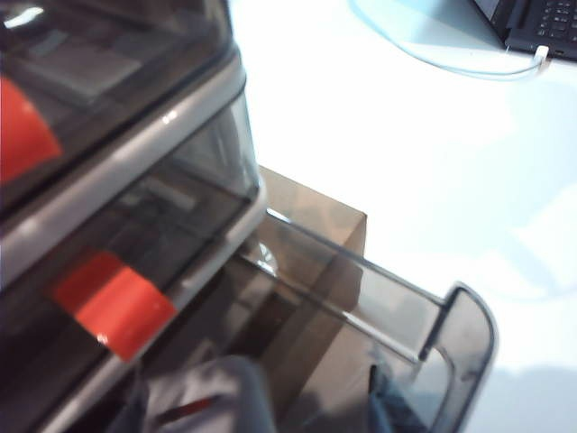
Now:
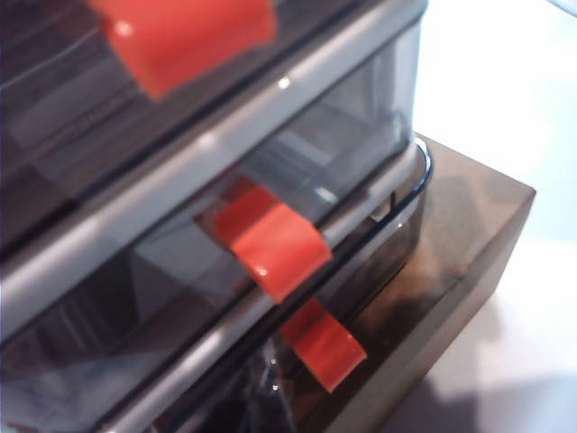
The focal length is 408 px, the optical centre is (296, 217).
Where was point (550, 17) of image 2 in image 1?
[394, 57]
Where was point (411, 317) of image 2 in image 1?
[268, 339]
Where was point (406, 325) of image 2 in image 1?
[264, 347]
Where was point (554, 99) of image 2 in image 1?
[399, 129]
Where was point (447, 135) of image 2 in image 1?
[314, 165]
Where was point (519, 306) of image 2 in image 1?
[381, 312]
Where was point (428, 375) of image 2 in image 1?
[308, 389]
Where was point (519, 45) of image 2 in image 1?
[370, 83]
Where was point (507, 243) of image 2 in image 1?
[350, 261]
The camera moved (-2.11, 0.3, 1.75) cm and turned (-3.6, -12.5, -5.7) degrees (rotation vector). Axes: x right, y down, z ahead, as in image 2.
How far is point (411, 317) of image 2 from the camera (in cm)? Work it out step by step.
Same point in image 1: (268, 339)
Lens distortion: small
Without the rotation = (268, 339) rotated by (3.6, 12.5, 5.7) degrees = (346, 313)
Shift in x = 346 - 411 = -65 px
Pixels from centre = 346 - 296 = 50 px
Depth = (focal length × move right - pixels from centre × move ahead) / shift = (408 × (-2.11) - 50 × 1.75) / (-65) = (-860.88 - 87.5) / (-65) = -948.38 / (-65) = 14.6 cm
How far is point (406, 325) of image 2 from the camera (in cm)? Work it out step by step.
Same point in image 1: (264, 347)
Lens distortion: small
Without the rotation = (264, 347) rotated by (3.6, 12.5, 5.7) degrees = (342, 320)
Shift in x = 342 - 406 = -64 px
Pixels from centre = 342 - 296 = 46 px
Depth = (focal length × move right - pixels from centre × move ahead) / shift = (408 × (-2.11) - 46 × 1.75) / (-64) = (-860.88 - 80.5) / (-64) = -941.38 / (-64) = 14.7 cm
